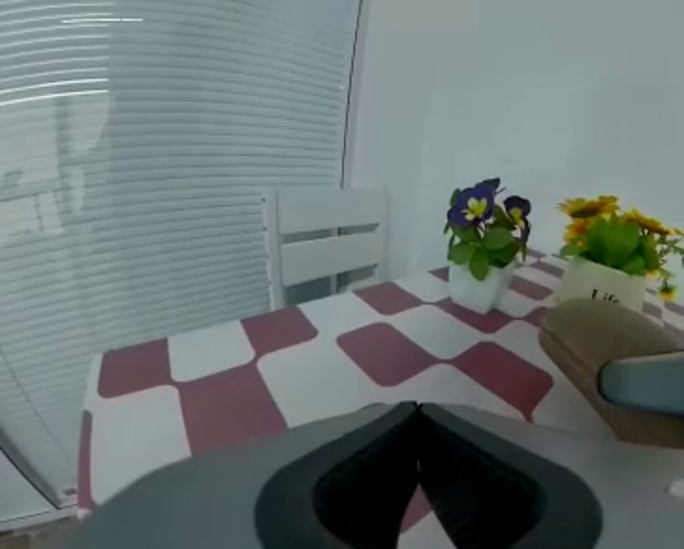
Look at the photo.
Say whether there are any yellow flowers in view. Yes, there are yellow flowers in a pot on the table.
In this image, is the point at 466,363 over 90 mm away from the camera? yes
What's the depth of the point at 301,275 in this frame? roughly 724 mm
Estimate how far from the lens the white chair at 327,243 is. roughly 737 mm
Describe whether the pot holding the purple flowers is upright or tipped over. Upright
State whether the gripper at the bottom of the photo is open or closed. Closed, fingertips together
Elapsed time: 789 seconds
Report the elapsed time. The elapsed time is 789 seconds.
